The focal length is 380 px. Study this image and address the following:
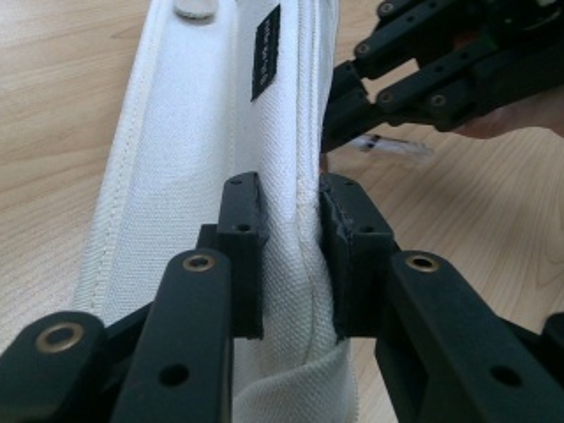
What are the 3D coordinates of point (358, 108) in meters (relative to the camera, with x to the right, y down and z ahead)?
(0.035, -0.047, 0.177)

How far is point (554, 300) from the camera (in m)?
0.26

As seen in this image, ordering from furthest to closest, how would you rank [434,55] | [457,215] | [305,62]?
[457,215] > [434,55] > [305,62]

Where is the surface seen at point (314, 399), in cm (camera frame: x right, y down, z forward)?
(0.8, 4.5, 9.1)

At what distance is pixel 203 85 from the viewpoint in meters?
0.21

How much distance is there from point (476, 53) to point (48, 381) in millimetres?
173

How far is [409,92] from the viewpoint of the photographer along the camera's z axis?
0.529ft

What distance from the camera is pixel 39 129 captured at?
0.583 feet

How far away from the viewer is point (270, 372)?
0.10 m

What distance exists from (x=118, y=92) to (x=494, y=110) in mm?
183

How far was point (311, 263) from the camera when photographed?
3.76 inches

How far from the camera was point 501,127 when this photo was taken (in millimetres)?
177

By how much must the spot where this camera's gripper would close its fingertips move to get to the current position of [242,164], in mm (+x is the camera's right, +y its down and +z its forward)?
(-20, -20, 33)

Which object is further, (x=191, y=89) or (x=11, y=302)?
(x=191, y=89)

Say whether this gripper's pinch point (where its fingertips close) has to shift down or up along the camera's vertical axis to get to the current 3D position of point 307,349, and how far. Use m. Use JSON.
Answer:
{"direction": "down", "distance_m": 0.031}

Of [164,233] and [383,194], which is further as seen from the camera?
[383,194]

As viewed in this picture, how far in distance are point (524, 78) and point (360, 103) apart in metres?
0.06

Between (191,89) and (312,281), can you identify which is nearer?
(312,281)

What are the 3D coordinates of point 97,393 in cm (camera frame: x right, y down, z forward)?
(-2.8, 2.8, 5.7)

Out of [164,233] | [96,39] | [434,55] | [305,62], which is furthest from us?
[96,39]

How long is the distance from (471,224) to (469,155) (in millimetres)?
66

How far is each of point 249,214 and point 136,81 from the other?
14.5 cm

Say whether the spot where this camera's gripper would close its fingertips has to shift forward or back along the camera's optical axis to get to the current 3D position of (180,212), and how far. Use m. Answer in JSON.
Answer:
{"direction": "forward", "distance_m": 0.065}

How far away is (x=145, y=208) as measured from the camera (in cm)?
17.3

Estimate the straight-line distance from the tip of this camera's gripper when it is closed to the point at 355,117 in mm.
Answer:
86

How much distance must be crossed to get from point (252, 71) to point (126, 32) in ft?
0.40

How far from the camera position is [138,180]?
0.18 meters
